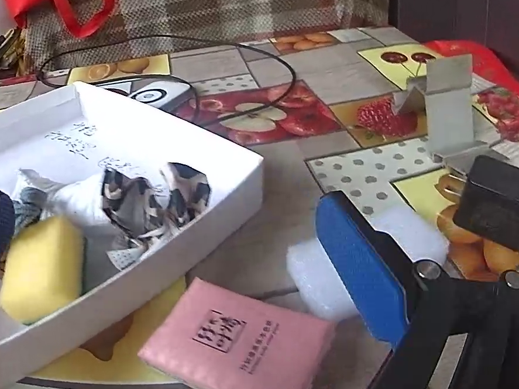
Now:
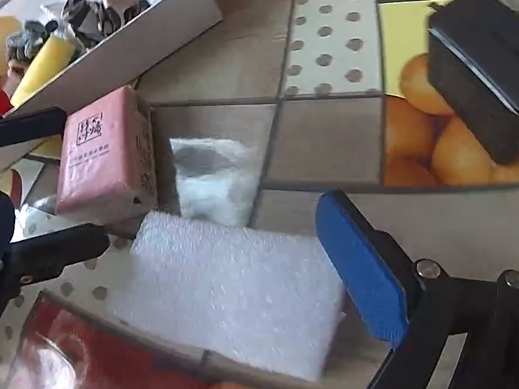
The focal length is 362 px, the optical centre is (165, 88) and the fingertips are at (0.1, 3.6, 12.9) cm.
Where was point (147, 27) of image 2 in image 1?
[221, 215]
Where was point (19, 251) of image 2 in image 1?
out of view
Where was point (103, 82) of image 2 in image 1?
[156, 279]
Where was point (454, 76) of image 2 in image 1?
[493, 207]
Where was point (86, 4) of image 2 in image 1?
[131, 183]
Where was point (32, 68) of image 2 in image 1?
[36, 256]
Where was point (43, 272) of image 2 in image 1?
out of view
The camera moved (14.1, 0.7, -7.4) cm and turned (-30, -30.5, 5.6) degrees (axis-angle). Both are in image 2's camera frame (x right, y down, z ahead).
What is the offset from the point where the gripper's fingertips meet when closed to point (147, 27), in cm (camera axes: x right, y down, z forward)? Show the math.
Match in image 1: (221, 215)
Lens distortion: small
Corrected for the turn = (221, 215) rotated by (30, 30.5, -5.6) degrees = (463, 3)
Disparity in x = 463 − 147 = 316 px
Pixels from centre = 463 − 165 = 298 px
Depth = (focal length × move right − pixels from centre × move ahead) / disparity = (362 × 14.1 − 298 × (-7.4)) / 316 = (5104.2 − (-2205.2)) / 316 = 7309.4 / 316 = 23.1 cm
Right of the camera = (x − centre x) × depth / focal length = (147 − 165) × 23.1 / 362 = -1.1 cm
Down from the camera = (y − centre y) × depth / focal length = (27 − 88) × 23.1 / 362 = -3.9 cm
From the fingertips = (right, down, depth) − fingertips = (-1.1, -3.9, 23.1) − (0.1, 3.6, 12.9) = (-1.2, -7.5, 10.2) cm
Between the fingers? no
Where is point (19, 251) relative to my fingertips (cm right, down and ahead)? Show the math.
Match in image 1: out of view, so can't triangulate
Depth ≈ 12.3 cm
Right of the camera ≈ -5.7 cm
Down from the camera ≈ 6.4 cm
From the fingertips = (right, down, depth) − fingertips = (-5.7, 6.4, 12.3) − (0.1, 3.6, 12.9) = (-5.8, 2.8, -0.6) cm
Between the fingers? no
